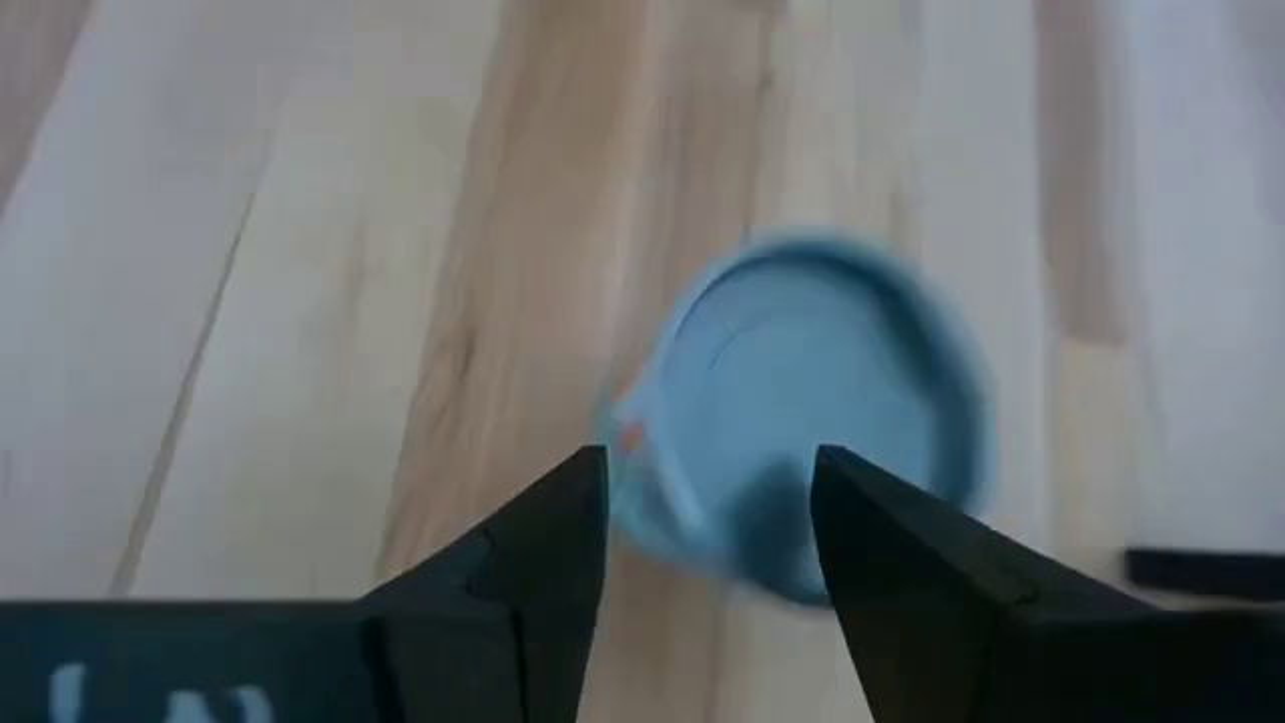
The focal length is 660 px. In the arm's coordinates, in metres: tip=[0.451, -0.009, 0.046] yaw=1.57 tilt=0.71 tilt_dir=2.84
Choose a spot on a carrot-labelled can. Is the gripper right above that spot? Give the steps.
Carrot-labelled can: pixel (824, 404)
Going straight down, the gripper lands at: (713, 478)
Offset right in the image ~ 0.017 m
Offset up in the image ~ 0.012 m
Image right, in the arm's axes = (cos(yaw), sin(yaw)) = (cos(1.57), sin(1.57)) = (0.001, 1.000)
Image up, in the arm's axes = (-sin(yaw), cos(yaw)) = (-1.000, 0.001)
Move = offset right * image right + offset up * image up = 0.017 * (0.001, 1.000) + 0.012 * (-1.000, 0.001) = (-0.012, 0.017) m
Target = tip + move = (0.451, -0.009) + (-0.012, 0.017) = (0.439, 0.008) m
Length of the move = sqrt((-0.012)**2 + 0.017**2) = 0.021 m
Lined up (within 0.02 m)? 0.021 >= 0.02, so no
